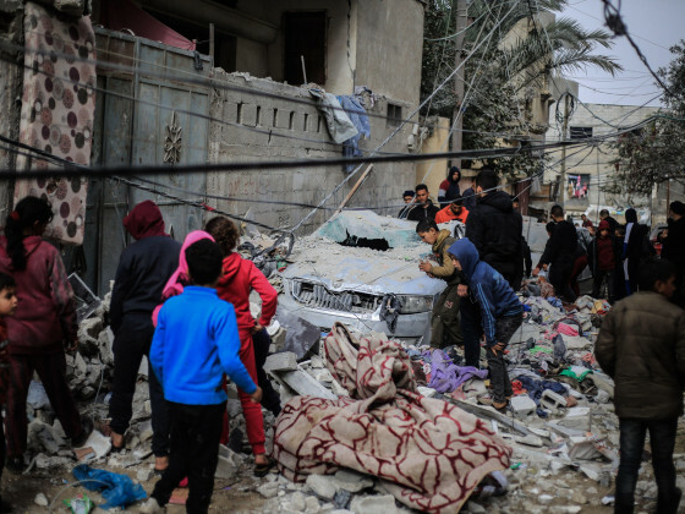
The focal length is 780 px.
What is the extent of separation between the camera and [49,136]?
280 inches

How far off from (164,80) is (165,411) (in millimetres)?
5602

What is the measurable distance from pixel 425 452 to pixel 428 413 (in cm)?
37

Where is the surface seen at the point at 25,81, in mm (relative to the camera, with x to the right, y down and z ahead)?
(-2792, -1545, 6911)

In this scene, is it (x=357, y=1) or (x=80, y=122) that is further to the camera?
(x=357, y=1)

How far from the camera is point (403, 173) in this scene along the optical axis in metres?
18.2

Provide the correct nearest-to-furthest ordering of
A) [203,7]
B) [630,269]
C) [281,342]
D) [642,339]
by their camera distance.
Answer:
[642,339] → [281,342] → [630,269] → [203,7]

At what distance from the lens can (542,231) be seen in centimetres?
1590

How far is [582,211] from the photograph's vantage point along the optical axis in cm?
4182

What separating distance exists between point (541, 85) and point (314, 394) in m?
20.3

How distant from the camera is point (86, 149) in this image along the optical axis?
25.0ft

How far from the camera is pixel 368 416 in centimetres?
489

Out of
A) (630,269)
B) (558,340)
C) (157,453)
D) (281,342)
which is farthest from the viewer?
(630,269)

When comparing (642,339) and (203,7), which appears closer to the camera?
(642,339)

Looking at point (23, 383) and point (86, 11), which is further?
point (86, 11)

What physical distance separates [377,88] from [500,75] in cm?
654

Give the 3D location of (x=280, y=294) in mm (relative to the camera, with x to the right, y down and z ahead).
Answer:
(-637, 385, 8055)

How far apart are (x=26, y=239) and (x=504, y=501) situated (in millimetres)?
3408

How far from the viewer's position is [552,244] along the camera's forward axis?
38.4 feet

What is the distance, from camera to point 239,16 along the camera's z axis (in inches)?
590

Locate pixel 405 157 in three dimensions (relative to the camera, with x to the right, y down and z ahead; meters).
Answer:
(0.32, -0.50, 3.89)

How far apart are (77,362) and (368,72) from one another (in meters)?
11.2

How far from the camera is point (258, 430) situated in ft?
16.4
